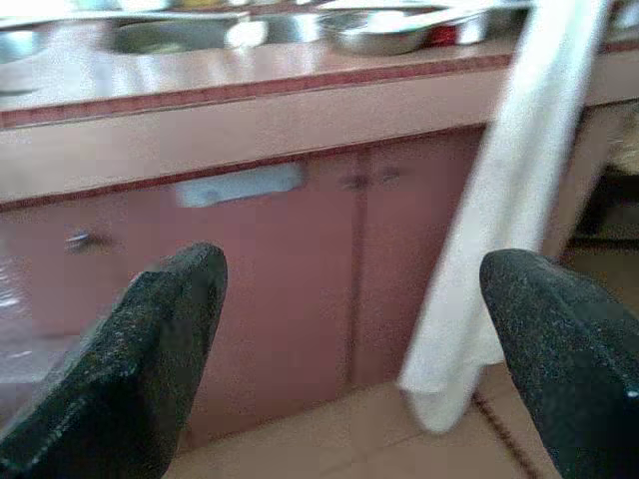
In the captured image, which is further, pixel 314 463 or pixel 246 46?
pixel 314 463

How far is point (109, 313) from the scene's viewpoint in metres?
0.066

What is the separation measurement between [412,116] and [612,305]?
1.384 ft

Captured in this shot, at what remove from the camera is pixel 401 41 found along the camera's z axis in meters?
0.448

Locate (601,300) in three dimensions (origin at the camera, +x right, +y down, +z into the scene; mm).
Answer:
(49, 11, 69)

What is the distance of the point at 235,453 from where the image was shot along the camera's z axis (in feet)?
2.734

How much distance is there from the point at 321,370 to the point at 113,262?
48.3 centimetres

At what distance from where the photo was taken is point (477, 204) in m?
0.532

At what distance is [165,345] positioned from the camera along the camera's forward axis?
0.065 meters

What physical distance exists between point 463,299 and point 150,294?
612 mm

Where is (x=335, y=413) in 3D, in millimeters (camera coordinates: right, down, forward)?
(38, 394, 882)

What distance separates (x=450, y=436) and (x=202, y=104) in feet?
2.689

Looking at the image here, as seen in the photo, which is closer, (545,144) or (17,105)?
(17,105)

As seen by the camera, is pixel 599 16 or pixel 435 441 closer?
pixel 599 16

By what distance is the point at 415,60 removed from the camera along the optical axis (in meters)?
0.425

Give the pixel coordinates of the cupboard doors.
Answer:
(329,259)

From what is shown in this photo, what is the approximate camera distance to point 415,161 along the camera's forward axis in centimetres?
56.8

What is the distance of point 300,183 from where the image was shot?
52.2 cm
